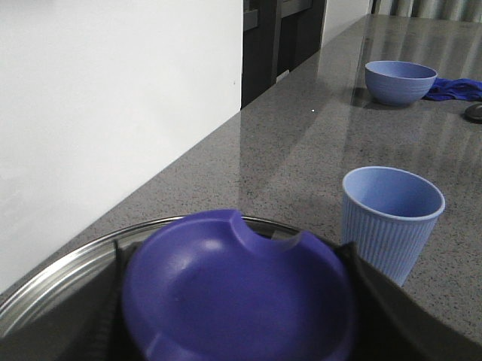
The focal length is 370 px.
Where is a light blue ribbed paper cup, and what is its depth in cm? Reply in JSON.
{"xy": [394, 207], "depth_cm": 35.3}
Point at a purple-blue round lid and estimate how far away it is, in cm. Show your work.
Location: (215, 291)
Edges: (123, 285), (350, 285)
Span in the image = 350 - 123 = 227 px
True span ≈ 5.2 cm
Distance from the camera = focal length × true span / span in the image = 370 × 5.2 / 227 = 8.5 cm
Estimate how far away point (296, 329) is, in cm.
8.3
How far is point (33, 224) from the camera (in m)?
0.359
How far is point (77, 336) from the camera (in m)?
0.063
